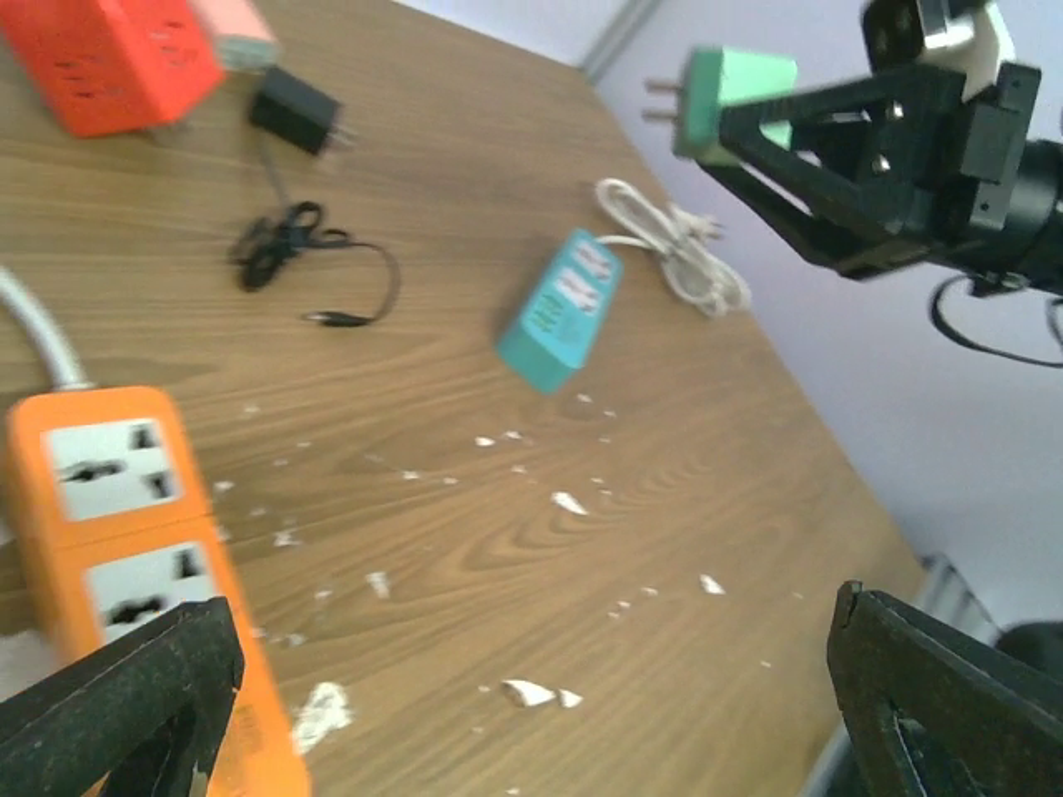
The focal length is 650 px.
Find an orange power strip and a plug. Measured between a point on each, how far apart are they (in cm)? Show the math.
Orange power strip: pixel (108, 505), depth ≈ 21.1 cm
Plug: pixel (721, 78), depth ≈ 26.9 cm
Offset across the image ≈ 27.5 cm
Depth offset = 26.9 - 21.1 = 5.8 cm
Total distance = √(offset across the image² + depth offset²) = √(27.5² + 5.8²) = 28.1 cm
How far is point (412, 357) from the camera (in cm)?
37.4
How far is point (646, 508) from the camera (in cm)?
43.1
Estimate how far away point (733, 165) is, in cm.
29.1
